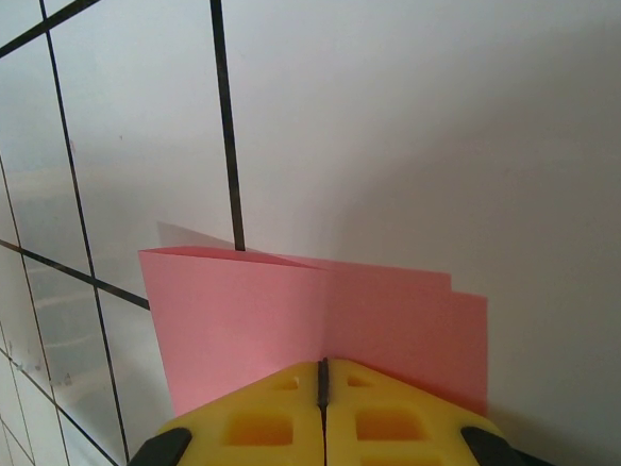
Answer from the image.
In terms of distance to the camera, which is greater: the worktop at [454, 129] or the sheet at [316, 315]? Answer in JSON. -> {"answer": "sheet"}
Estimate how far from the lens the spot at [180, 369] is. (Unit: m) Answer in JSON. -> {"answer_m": 0.135}
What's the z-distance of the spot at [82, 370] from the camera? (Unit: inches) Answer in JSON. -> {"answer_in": 8.4}
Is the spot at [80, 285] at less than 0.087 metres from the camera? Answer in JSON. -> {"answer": false}
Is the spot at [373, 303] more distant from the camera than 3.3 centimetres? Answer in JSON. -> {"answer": true}
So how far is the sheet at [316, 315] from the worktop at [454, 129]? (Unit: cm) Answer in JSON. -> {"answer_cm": 4.8}
